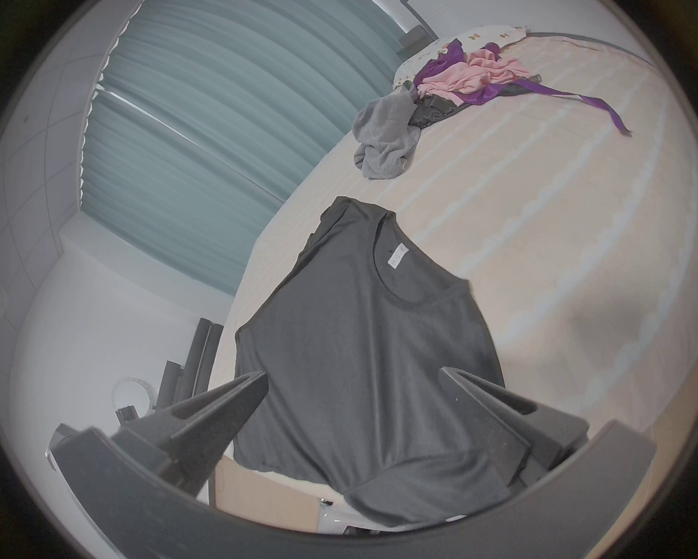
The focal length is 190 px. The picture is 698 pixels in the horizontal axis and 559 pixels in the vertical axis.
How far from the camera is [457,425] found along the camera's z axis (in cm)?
10.9

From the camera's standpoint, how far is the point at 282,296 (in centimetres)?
45.3

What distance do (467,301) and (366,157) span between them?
344 mm

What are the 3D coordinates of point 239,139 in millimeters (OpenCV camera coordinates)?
(-863, -1101, 1138)

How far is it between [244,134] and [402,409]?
1800 millimetres

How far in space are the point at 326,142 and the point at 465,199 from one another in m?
1.491

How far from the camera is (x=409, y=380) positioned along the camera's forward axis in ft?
0.521

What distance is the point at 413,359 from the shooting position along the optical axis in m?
0.167

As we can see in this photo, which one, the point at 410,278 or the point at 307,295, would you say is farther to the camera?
the point at 307,295

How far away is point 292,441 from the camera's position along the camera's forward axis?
214 millimetres

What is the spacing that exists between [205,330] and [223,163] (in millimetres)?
1855

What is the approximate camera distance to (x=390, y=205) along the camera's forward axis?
0.306 m

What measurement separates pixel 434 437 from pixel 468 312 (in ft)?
0.358

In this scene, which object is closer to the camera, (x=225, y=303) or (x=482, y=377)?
(x=482, y=377)

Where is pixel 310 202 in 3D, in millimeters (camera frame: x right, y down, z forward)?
(-152, -306, 711)

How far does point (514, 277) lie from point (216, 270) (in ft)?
8.810

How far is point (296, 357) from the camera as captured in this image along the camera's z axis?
30.0cm

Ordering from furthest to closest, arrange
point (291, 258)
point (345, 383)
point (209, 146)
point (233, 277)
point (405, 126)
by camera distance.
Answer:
point (233, 277) → point (209, 146) → point (291, 258) → point (405, 126) → point (345, 383)

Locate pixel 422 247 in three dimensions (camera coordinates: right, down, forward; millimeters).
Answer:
(91, -40, 220)

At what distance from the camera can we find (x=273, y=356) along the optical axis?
1.172 ft

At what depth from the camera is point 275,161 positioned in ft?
4.365

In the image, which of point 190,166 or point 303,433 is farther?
point 190,166

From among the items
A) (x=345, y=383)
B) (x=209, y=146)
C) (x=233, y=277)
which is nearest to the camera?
(x=345, y=383)
